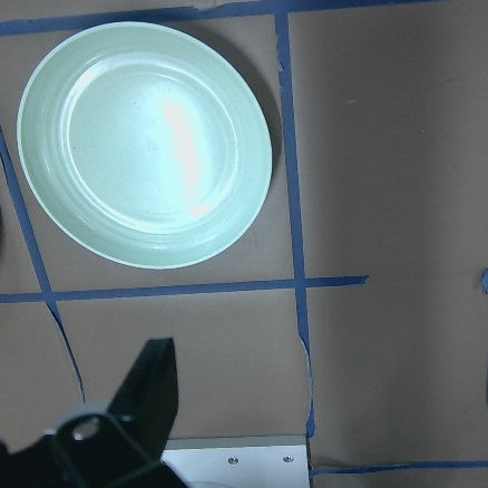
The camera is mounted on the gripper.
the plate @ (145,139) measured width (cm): 19.4
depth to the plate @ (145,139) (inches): 16.3
